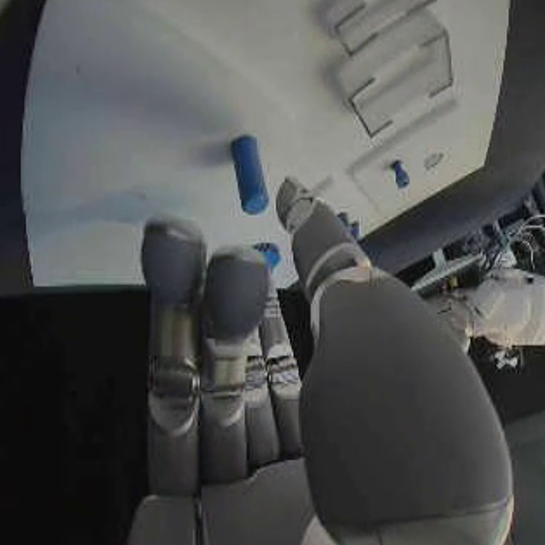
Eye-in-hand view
Compared with the spot at (226, 229), is the spot at (433, 70) closer to the camera?
Yes

Estimate how far from the lens the spot at (229, 170) is. Report lengths in inches.
6.6 inches

Work out how far the spot at (420, 144) is from the camera's viewpoint. Report lengths in inches.
7.2 inches

